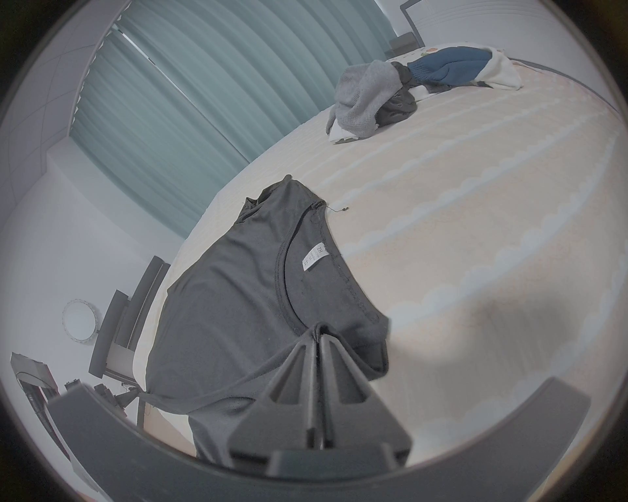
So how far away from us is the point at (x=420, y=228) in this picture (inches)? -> 5.2 in
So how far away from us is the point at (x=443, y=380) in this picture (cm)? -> 6.6 cm
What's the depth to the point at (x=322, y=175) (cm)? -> 28.8 cm
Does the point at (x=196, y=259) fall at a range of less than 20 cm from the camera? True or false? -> False
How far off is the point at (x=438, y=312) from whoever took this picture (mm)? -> 90 mm
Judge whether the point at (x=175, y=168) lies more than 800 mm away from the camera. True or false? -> True
